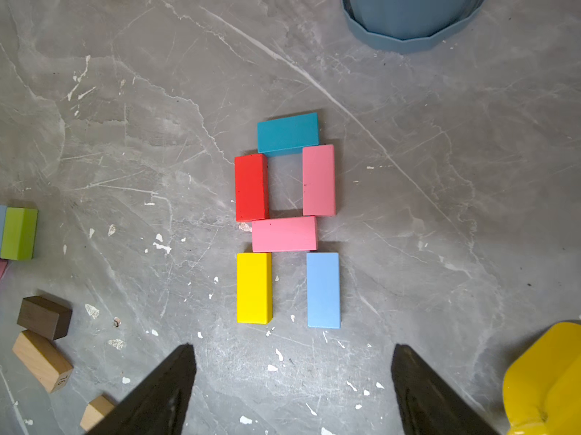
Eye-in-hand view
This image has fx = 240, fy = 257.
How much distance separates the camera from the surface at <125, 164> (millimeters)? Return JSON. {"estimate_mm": 288}
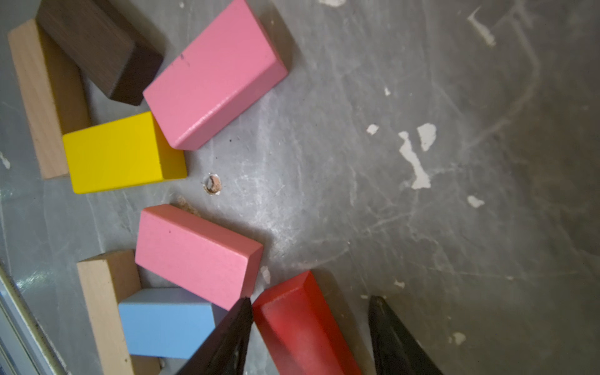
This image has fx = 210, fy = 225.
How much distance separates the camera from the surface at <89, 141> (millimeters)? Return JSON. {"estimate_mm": 103}
